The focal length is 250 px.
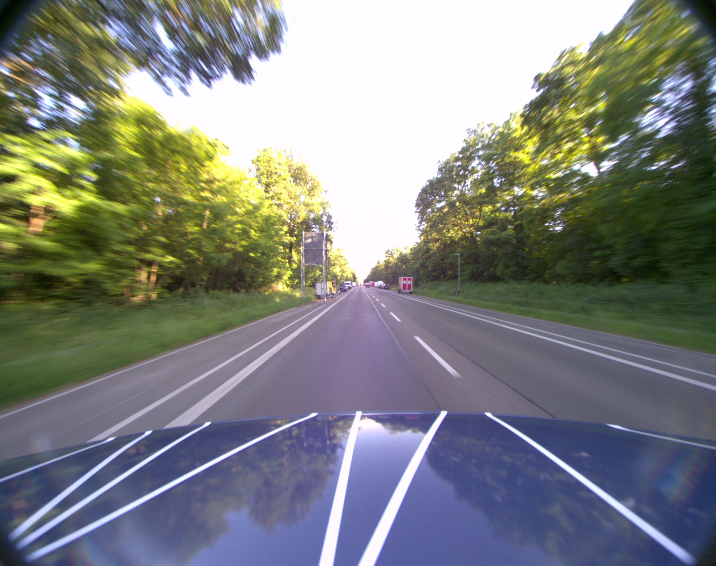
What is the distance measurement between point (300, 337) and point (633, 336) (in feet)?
33.4

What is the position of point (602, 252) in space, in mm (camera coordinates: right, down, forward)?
(15410, -2093, 15963)

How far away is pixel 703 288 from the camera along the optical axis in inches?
432

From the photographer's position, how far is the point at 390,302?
66.8ft

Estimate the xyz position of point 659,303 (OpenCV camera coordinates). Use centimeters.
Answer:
(1302, 75, 1090)

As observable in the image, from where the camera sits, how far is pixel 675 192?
11577 millimetres

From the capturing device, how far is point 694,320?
31.1 ft

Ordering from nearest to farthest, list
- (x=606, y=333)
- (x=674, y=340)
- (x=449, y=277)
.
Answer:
(x=674, y=340) < (x=606, y=333) < (x=449, y=277)

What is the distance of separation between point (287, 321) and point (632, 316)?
51.2 ft

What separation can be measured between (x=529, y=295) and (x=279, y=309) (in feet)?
60.7

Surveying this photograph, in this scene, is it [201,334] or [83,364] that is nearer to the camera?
[83,364]

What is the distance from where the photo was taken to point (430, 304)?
744 inches

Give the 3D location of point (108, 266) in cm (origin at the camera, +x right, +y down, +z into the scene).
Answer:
(-1222, -94, 1224)

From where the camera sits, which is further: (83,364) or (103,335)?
(103,335)

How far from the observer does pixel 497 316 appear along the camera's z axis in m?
12.7

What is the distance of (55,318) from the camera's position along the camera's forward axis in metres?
9.79

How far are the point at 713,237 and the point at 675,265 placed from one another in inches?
61.5

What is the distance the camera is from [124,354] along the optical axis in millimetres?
6186

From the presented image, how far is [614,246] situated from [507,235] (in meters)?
10.7

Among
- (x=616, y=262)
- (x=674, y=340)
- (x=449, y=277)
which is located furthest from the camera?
(x=449, y=277)

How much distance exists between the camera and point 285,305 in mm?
17568

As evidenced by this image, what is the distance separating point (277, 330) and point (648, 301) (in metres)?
16.3
